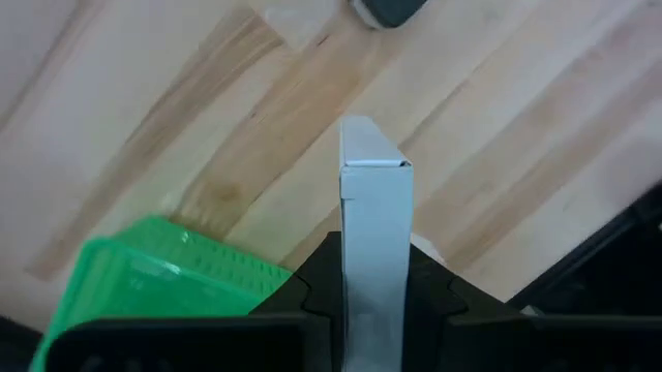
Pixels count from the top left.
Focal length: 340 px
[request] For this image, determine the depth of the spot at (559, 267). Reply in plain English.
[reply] From where the picture was taken, the spot at (559, 267) is about 0.296 m away.
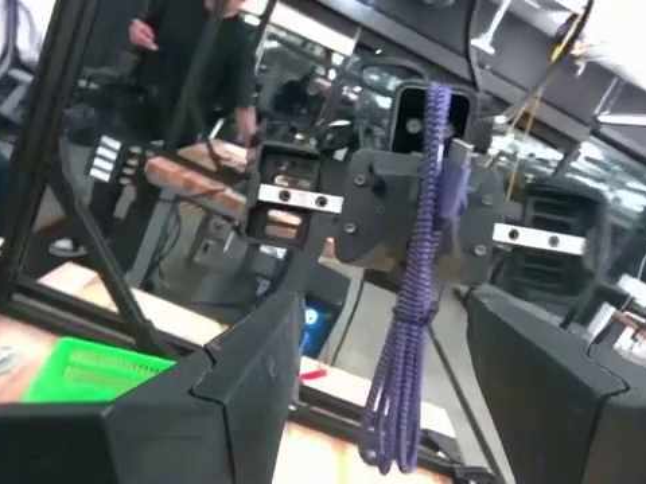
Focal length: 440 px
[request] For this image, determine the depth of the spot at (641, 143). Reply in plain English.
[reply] From where the picture was taken, the spot at (641, 143) is about 4.033 m away.
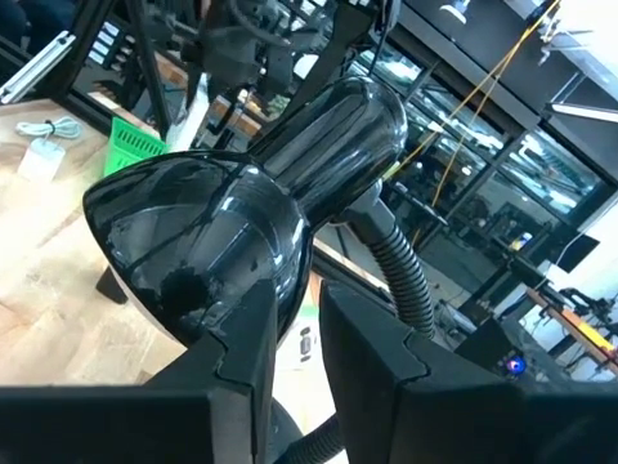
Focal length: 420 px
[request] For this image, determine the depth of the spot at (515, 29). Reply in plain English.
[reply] From where the picture was taken, the spot at (515, 29) is about 4.054 m away.
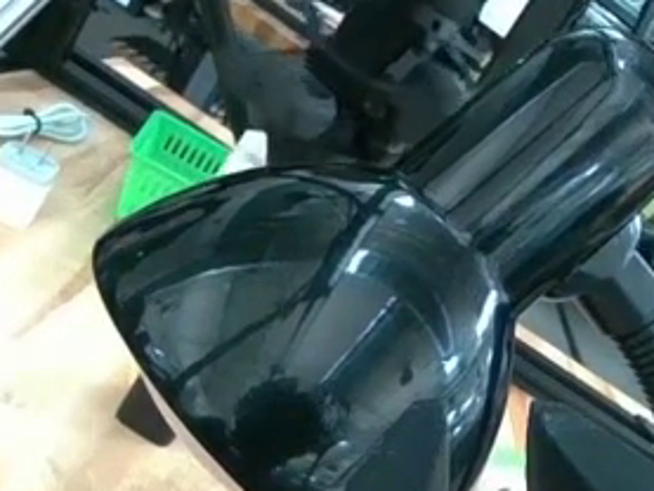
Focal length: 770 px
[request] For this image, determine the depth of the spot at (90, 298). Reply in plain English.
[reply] From where the picture was taken, the spot at (90, 298) is about 0.468 m away.
